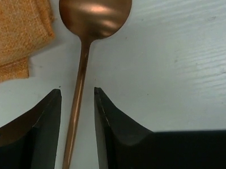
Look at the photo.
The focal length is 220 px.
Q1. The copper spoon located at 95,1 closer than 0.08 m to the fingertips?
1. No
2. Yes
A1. 2. Yes

